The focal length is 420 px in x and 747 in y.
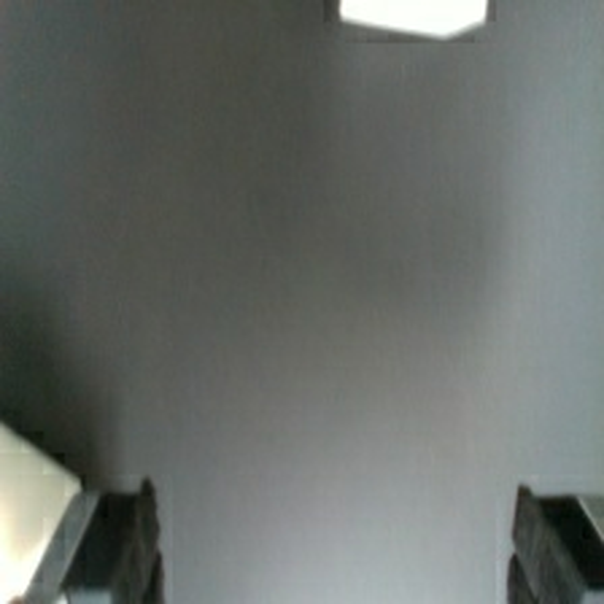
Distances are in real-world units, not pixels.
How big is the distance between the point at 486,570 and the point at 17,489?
154 mm

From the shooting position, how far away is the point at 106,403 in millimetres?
141

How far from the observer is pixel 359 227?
0.132 meters

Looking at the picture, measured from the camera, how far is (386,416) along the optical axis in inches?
5.53

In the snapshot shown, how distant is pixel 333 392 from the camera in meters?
0.140

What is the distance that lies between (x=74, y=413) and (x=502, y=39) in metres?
0.149

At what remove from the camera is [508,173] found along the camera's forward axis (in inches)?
5.08

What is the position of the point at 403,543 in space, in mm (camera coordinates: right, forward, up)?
(33, 147, -48)

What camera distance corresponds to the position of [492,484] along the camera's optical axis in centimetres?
14.3

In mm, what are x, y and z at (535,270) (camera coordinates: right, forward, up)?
(71, 133, 5)

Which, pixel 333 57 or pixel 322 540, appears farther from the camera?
pixel 322 540

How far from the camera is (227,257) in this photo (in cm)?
13.4

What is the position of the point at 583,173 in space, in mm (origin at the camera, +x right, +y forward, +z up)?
(84, 129, 21)

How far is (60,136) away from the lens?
5.10 inches

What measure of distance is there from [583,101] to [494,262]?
0.118ft

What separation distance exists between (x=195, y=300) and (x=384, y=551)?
0.262ft

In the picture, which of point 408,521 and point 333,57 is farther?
point 408,521

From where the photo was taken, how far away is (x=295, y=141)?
0.129m

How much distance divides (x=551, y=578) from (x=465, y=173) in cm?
7.5

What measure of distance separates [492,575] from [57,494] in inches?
5.74
